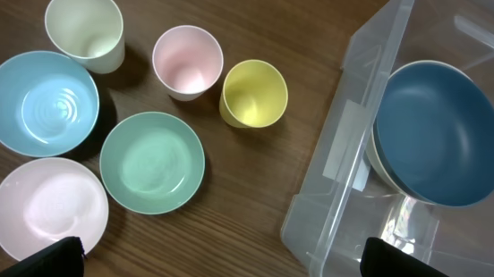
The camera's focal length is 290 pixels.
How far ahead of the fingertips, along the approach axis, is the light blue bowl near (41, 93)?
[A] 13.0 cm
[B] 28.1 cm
B

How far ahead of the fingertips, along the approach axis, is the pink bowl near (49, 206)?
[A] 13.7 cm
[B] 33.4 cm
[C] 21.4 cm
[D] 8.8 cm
C

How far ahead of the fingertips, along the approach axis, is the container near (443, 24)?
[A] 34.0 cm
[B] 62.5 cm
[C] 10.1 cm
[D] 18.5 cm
A

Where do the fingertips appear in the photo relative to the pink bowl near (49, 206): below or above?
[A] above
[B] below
B

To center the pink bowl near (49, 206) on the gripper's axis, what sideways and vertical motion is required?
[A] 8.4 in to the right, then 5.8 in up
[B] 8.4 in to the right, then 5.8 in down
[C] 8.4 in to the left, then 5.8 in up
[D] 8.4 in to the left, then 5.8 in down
D

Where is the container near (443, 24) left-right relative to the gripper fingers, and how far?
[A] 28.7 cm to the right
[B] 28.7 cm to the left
A

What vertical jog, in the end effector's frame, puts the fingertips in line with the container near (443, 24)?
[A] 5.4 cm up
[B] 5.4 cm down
A

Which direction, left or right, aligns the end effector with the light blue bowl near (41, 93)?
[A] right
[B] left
B

